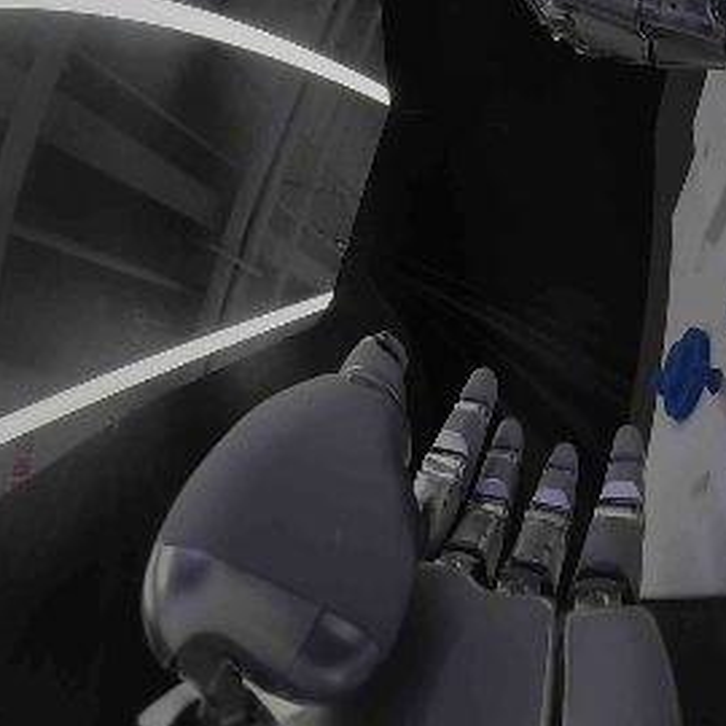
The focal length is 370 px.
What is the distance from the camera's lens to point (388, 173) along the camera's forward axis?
1596mm

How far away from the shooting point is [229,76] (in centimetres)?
196.0

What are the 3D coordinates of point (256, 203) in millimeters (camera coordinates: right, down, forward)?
(-739, -887, 2375)

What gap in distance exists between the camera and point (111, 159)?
1.653 metres

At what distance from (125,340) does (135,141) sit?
102.5 cm

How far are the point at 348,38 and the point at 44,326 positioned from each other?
101.97 inches

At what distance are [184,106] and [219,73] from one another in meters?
0.282

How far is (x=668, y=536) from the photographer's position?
17.7 cm

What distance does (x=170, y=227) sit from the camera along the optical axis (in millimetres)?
2092

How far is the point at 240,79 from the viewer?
201.5 cm

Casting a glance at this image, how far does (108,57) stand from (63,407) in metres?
1.485

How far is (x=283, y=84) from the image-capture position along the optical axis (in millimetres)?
2183

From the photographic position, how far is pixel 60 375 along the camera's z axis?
1.838 metres

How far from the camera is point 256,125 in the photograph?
2.231 m

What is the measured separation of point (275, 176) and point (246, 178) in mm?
213

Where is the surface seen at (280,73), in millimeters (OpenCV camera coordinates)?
(-569, -1596, 2178)

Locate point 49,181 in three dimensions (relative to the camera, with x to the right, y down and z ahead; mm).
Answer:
(-1682, -761, 1431)

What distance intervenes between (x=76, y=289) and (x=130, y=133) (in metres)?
0.800
